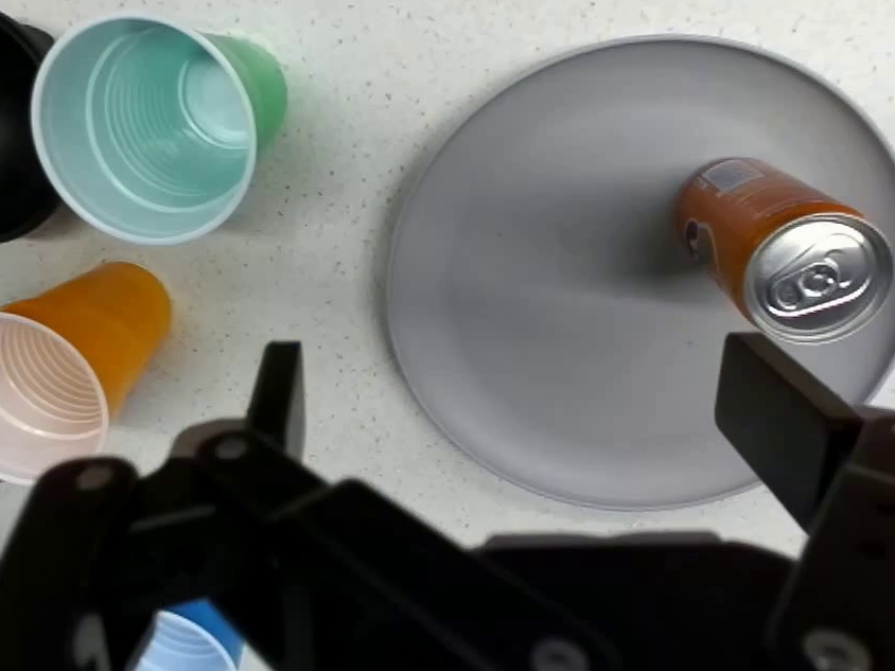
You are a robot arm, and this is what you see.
Input: How wide should I open the fingers to get around the can? No need to be exact.
Output: 6 cm
Input: longest dimension the can
No need to be exact.
Output: 11 cm
Input: How far is the round grey plate at [559, 319] away from the orange cup at [32, 367]? No need to be exact.
Output: 29 cm
Input: At what distance from the camera does the can appear? No need to be exact.
Output: 29 cm
